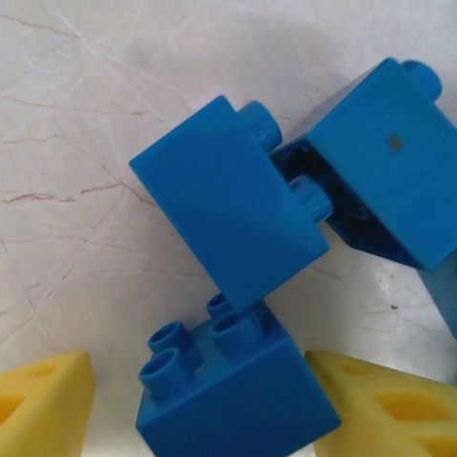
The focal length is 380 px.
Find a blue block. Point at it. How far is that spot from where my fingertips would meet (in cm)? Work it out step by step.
Where the fingertips would meet: pixel (196, 371), depth ≈ 9.3 cm
Blue block: pixel (231, 390), depth ≈ 6.3 cm
Ahead = object depth − fingertip depth = 6.3 − 9.3 = -3.0 cm
Right of the fingertips ≈ 0.6 cm
Down from the fingertips ≈ -0.8 cm
Total distance = √(ahead² + right² + down²) = √((-3.0)² + 0.6² + (-0.8)²) = 3.2 cm
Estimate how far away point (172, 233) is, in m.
0.092
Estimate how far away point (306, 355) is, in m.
0.091
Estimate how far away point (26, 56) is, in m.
0.088
